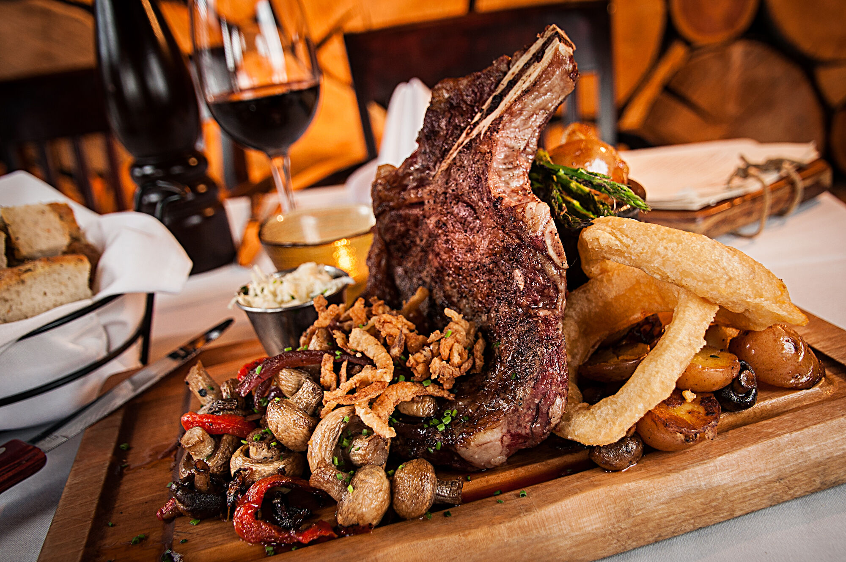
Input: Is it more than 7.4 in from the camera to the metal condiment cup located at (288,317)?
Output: yes
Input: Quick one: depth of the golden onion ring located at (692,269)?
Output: 34.4 cm
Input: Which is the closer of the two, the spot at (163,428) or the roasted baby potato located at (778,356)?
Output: the roasted baby potato located at (778,356)
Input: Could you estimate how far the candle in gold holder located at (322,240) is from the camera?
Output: 54.2 cm
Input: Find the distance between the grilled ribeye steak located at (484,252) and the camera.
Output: 39.0 cm
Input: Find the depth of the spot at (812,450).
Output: 34.6 cm
